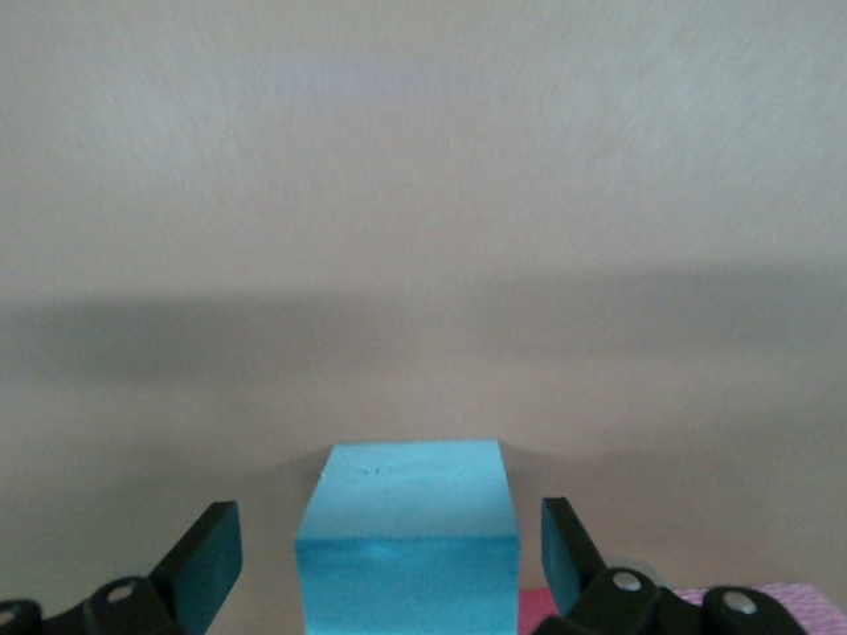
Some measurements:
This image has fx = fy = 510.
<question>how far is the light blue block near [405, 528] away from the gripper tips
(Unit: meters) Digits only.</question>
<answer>0.029</answer>
